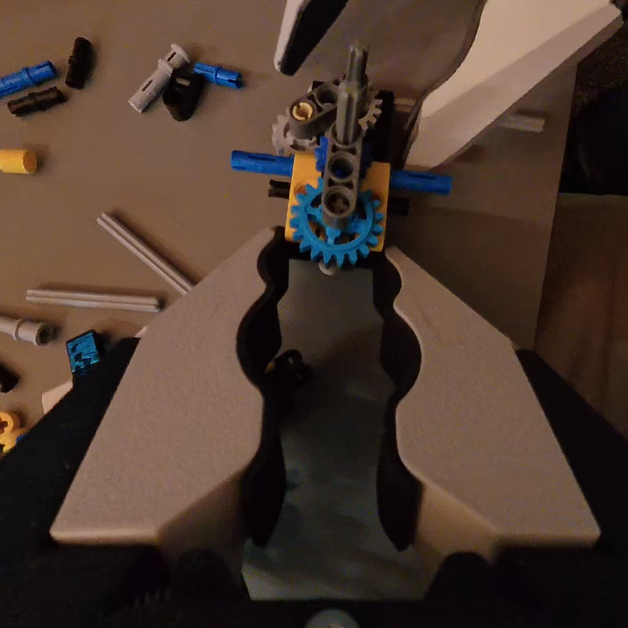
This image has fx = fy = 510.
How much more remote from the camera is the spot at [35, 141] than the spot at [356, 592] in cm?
2.4

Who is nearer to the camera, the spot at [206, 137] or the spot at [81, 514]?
spot at [81, 514]

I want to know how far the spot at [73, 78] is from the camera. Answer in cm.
16.4

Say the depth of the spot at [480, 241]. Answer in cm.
15.4

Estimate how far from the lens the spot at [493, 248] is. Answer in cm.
15.3

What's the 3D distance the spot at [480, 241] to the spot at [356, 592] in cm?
10.7

